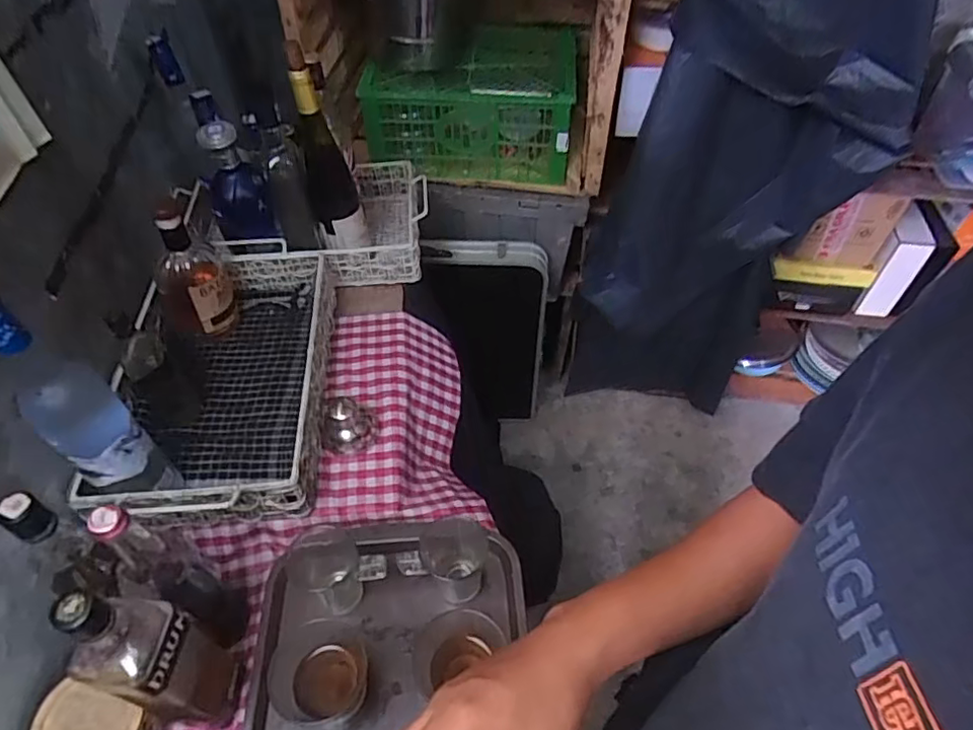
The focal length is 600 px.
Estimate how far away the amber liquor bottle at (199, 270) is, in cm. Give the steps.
Opposite edges: (165, 201), (215, 336)
Actual size: about 20.4 cm
Apparent size = sqrt((215 - 165)^2 + (336 - 201)^2) = 144 px
Distance from the camera = focal length * actual size / apparent size = 600 * 20.4 / 144 = 85.0 cm
